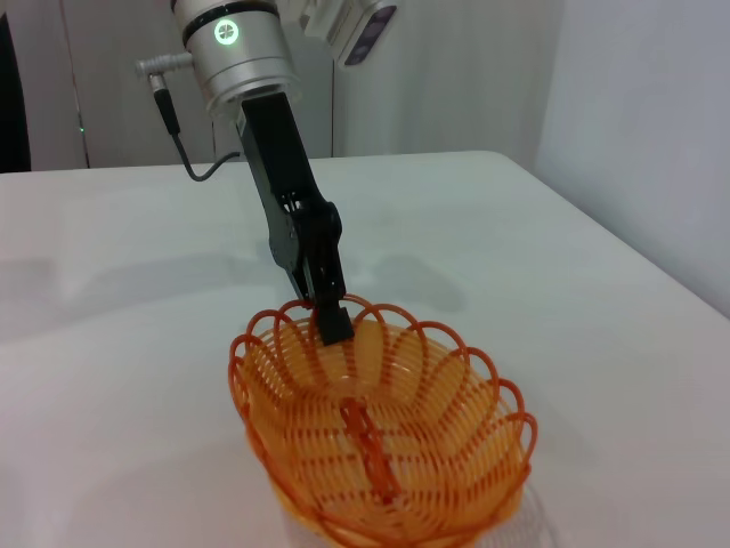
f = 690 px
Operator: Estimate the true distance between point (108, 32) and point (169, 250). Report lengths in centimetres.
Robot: 140.2
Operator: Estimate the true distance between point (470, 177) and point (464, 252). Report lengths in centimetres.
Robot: 19.7
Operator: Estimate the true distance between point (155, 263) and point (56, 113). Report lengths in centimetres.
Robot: 149.3
